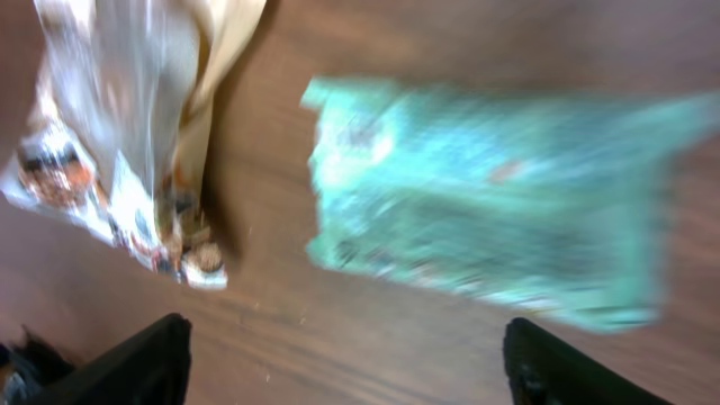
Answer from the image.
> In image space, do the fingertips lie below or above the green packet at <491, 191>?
Below.
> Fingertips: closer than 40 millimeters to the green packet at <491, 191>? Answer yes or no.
No.
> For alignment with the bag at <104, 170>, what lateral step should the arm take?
Left: 141 millimeters.
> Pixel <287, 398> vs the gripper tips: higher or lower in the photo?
Lower.
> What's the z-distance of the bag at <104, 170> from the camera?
About 200 millimeters.
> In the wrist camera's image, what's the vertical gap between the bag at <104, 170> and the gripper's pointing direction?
Up: 3 millimeters.
